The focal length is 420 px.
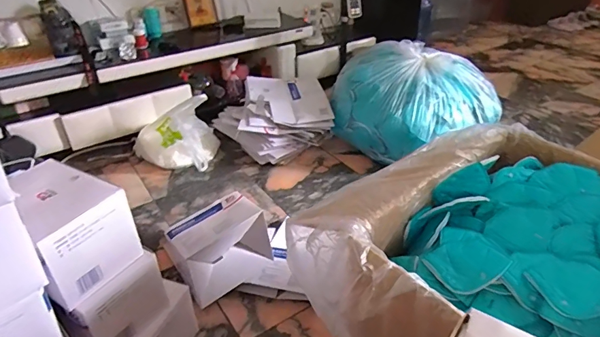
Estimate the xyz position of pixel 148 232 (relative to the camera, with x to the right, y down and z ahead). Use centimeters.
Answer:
(-53.8, 22.6, 149.8)

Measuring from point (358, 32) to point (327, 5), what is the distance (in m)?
0.253

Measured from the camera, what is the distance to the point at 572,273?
699 mm

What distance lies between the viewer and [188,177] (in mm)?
1752

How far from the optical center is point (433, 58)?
181.8cm

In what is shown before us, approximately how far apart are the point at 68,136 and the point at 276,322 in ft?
3.979

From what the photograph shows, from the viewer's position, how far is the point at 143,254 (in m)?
0.938

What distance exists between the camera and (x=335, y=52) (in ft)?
7.551

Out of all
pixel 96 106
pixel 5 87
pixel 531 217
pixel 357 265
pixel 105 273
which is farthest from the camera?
pixel 96 106

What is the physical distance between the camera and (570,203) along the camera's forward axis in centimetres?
78.0

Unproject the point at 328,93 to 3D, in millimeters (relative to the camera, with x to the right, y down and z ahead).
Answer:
(141, -375, 2101)

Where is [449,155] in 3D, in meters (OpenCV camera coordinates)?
(0.321, -0.027, 0.906)

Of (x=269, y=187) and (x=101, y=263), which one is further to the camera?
(x=269, y=187)

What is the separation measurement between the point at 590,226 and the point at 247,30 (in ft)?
6.048

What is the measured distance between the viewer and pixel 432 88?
1.722m

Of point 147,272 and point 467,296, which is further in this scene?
point 147,272

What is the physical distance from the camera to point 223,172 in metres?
1.764

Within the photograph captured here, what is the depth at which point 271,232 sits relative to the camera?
4.763 feet

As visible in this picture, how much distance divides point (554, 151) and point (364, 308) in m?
0.585

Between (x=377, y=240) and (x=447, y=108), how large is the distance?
1092 mm

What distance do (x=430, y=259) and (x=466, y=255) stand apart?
0.062 meters

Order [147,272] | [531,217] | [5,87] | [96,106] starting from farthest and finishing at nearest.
[96,106] > [5,87] > [147,272] > [531,217]
